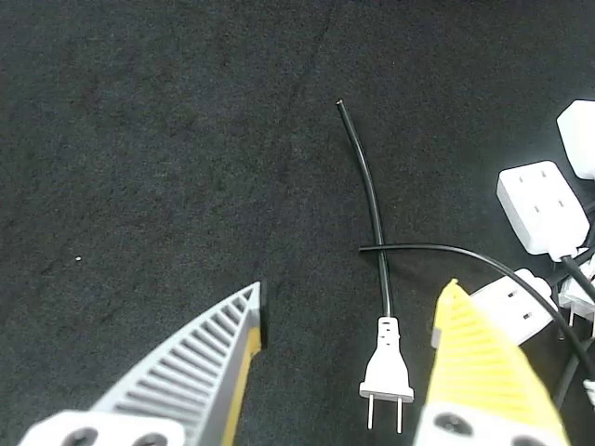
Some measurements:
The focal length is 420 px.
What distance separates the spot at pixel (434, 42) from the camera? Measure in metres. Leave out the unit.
0.29
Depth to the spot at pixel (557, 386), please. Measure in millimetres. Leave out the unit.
214
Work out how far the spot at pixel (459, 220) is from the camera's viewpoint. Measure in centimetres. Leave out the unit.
24
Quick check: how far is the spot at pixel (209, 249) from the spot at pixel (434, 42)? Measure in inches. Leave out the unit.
8
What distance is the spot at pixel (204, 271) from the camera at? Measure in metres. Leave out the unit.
0.22
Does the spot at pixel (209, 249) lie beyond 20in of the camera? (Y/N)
N.
